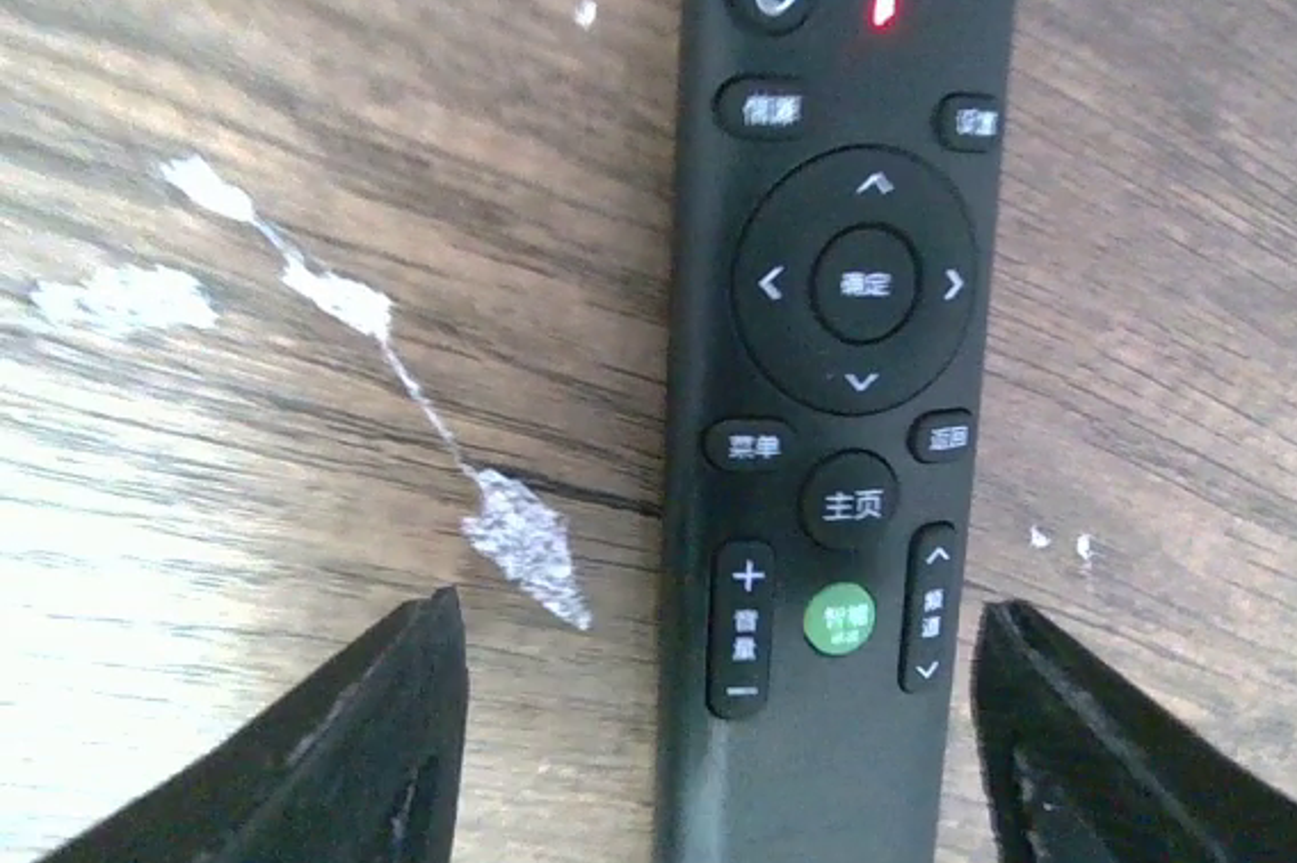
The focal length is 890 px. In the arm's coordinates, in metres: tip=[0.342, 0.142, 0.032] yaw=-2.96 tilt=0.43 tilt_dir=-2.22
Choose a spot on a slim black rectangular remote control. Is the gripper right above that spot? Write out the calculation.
Slim black rectangular remote control: at (846, 28)
Where the gripper would land: (725, 633)
Error right in the image: about 0.012 m
Error up in the image: about 0.066 m
Image right, in the arm's axes = (cos(yaw), sin(yaw)) = (cos(-2.96), sin(-2.96)) = (-0.984, -0.181)
Image up, in the arm's axes = (-sin(yaw), cos(yaw)) = (0.181, -0.984)
Move = error right * image right + error up * image up = 0.012 * (-0.984, -0.181) + 0.066 * (0.181, -0.984) = (0.000, -0.067) m
Target = tip + move = (0.342, 0.142) + (0.000, -0.067) = (0.342, 0.075) m
Length of the move = sqrt(0.000^2 + (-0.067)^2) = 0.067 m
Lined up (within 0.02 m)? 0.067 >= 0.02, so no
